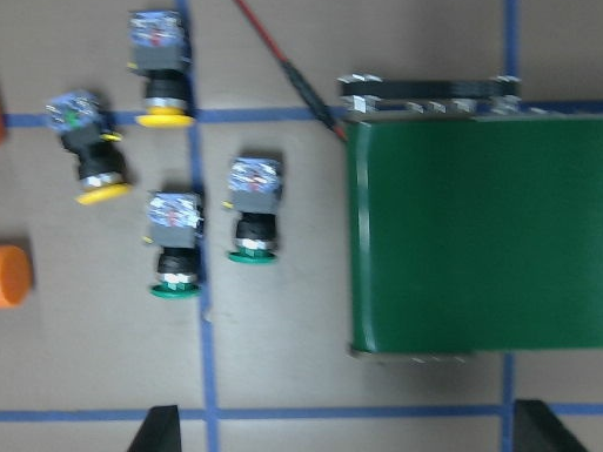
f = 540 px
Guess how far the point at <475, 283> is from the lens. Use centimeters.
35.5 cm
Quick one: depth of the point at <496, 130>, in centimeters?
33.9 cm
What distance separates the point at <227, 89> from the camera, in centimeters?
40.8 cm
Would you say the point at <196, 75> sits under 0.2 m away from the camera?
no
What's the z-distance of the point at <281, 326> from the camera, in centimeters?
43.6 cm
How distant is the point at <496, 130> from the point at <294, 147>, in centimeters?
14.7 cm
